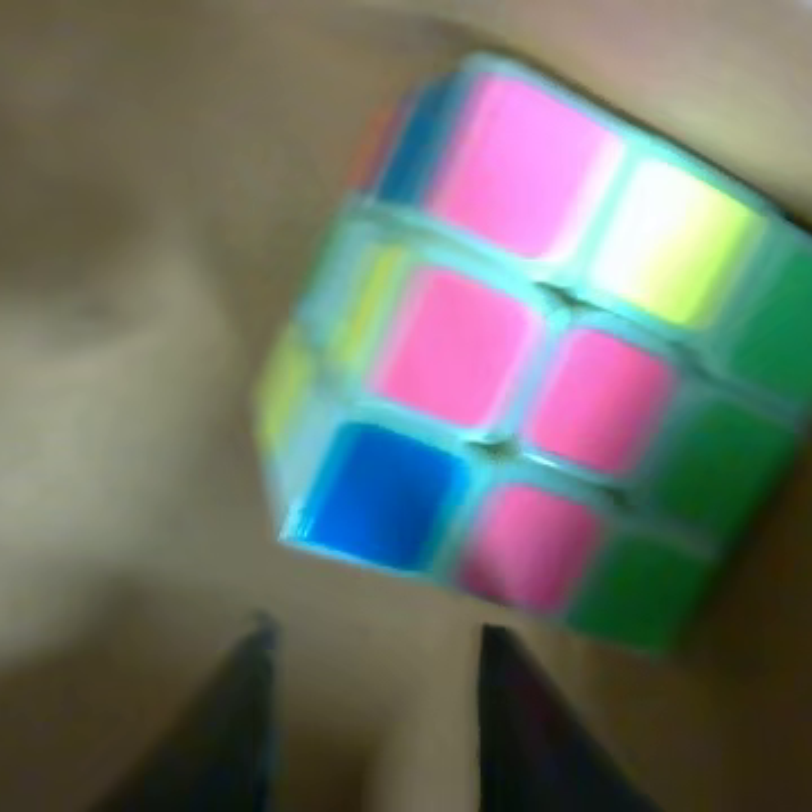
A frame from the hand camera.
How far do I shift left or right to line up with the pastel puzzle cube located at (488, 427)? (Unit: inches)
right 0.6 inches
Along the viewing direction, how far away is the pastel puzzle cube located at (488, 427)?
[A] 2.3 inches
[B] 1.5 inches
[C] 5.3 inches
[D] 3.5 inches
D
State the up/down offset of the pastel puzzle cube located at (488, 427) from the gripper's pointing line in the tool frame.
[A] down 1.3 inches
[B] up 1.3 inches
B
